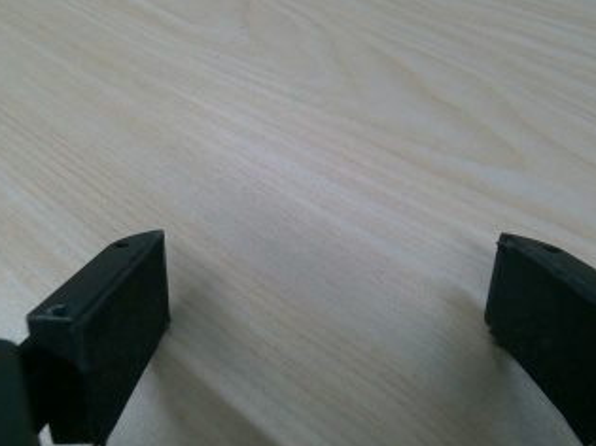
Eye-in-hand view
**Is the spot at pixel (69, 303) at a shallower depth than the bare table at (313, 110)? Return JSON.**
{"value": true}

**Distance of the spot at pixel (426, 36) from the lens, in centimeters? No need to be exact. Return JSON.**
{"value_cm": 15}

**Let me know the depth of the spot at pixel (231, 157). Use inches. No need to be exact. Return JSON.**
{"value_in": 5}

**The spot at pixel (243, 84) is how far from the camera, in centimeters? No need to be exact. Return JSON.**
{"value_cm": 14}

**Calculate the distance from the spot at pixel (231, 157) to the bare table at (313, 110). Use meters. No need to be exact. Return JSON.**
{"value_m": 0.03}

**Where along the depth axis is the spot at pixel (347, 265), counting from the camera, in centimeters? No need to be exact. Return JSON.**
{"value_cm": 11}

